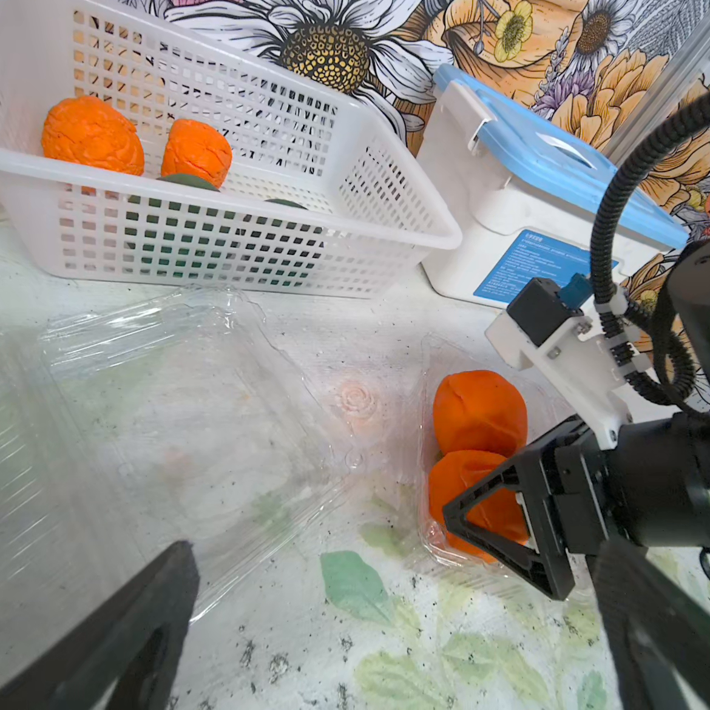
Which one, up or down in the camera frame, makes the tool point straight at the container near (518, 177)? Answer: up
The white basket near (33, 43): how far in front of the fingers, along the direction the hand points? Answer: 314 millimetres
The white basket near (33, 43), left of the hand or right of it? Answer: left
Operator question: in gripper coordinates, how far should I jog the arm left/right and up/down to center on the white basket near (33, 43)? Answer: left by 285 millimetres / up by 133 millimetres
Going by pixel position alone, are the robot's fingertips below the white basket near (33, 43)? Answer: yes
